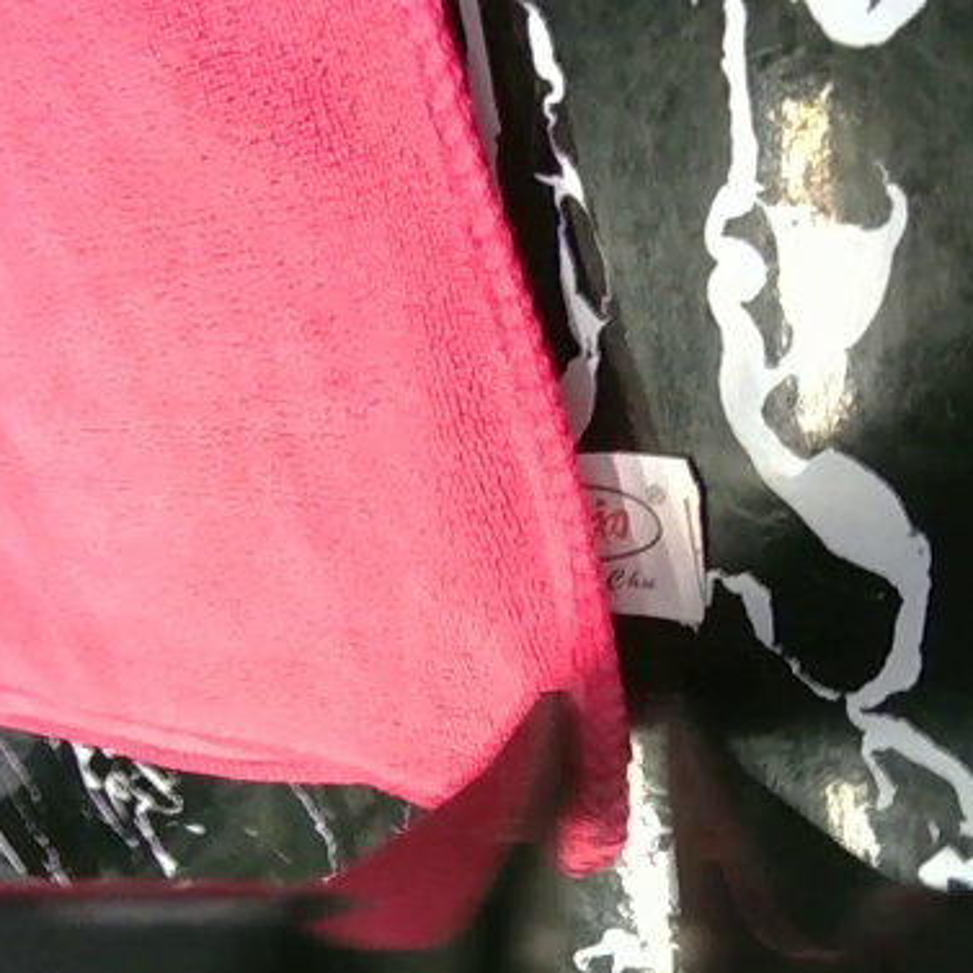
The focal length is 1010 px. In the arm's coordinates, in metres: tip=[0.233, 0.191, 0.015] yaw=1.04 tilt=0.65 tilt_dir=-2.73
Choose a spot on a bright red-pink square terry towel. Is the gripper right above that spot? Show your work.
Bright red-pink square terry towel: at (184, 473)
Spot straight below the gripper: (615, 720)
Error right in the image ≈ -0.081 m
Error up in the image ≈ 0.024 m
Image right, in the arm's axes = (cos(yaw), sin(yaw)) = (cos(1.04), sin(1.04)) = (0.506, 0.862)
Image up, in the arm's axes = (-sin(yaw), cos(yaw)) = (-0.862, 0.506)
Move = error right × image right + error up × image up = -0.081 × (0.506, 0.862) + 0.024 × (-0.862, 0.506) = (-0.062, -0.058) m
New position = tip + move = (0.233, 0.191) + (-0.062, -0.058) = (0.171, 0.133) m
Length of the move = √((-0.062)² + (-0.058)²) = 0.085 m
Lined up (within 0.02 m)? 0.085 ≥ 0.02, so no
